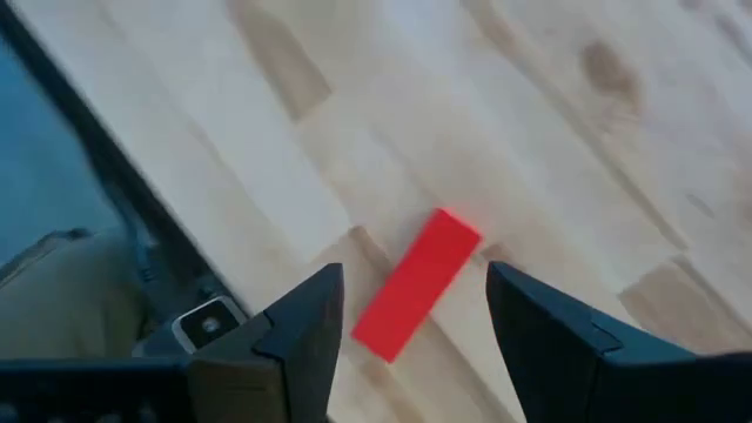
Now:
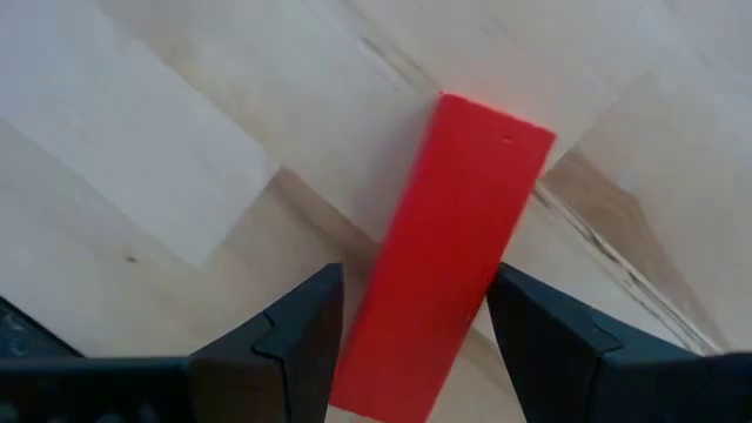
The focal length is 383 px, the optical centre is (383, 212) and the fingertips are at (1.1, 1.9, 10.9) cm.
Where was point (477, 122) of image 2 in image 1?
[448, 224]
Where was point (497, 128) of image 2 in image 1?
[456, 228]
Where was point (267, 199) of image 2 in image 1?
[347, 238]
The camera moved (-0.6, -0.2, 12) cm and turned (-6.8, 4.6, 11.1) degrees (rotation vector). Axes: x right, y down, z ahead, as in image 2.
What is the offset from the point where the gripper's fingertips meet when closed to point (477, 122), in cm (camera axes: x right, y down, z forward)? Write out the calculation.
Same point in image 1: (448, 224)
Lens distortion: small
With the camera's turn undone = (448, 224) rotated by (6.8, -4.6, -11.1) degrees = (414, 169)
Disparity in x = 414 - 477 = -63 px
Pixels from centre = 414 - 383 = 31 px
Depth = (focal length · move right - pixels from centre · move ahead) / disparity = (383 · (-0.6) - 31 · 12) / (-63) = (-229.8 - 372) / (-63) = -601.8 / (-63) = 9.6 cm
Right of the camera = (x - centre x) · depth / focal length = (477 - 383) · 9.6 / 383 = 2.4 cm
Down from the camera = (y - centre y) · depth / focal length = (122 - 212) · 9.6 / 383 = -2.3 cm
Offset = (right, down, depth) - fingertips = (2.4, -2.3, 9.6) - (1.1, 1.9, 10.9) = (1.3, -4.2, -1.3) cm
Between the fingers? no
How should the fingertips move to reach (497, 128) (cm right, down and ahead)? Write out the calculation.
Same point in image 1: (456, 228)
Lens distortion: small
With the camera's turn undone = (456, 228) rotated by (6.8, -4.6, -11.1) degrees = (422, 172)
Disparity in x = 422 - 497 = -75 px
Pixels from centre = 422 - 383 = 39 px
Depth = (focal length · move right - pixels from centre · move ahead) / disparity = (383 · (-0.6) - 39 · 12) / (-75) = (-229.8 - 468) / (-75) = -697.8 / (-75) = 9.3 cm
Right of the camera = (x - centre x) · depth / focal length = (497 - 383) · 9.3 / 383 = 2.8 cm
Down from the camera = (y - centre y) · depth / focal length = (128 - 212) · 9.3 / 383 = -2.0 cm
Offset = (right, down, depth) - fingertips = (2.8, -2.0, 9.3) - (1.1, 1.9, 10.9) = (1.7, -3.9, -1.6) cm
Between the fingers? no
